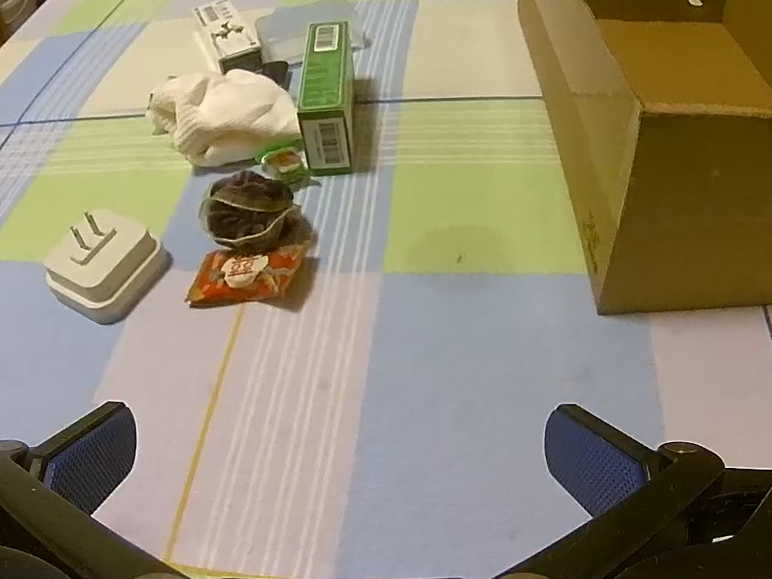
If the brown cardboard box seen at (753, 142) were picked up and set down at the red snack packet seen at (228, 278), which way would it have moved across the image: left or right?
Left
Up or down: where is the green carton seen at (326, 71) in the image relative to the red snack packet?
Up
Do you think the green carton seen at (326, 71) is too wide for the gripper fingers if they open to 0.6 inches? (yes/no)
Yes
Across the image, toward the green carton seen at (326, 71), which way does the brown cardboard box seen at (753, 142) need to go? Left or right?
Left
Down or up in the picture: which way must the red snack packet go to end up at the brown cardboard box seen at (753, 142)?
Up
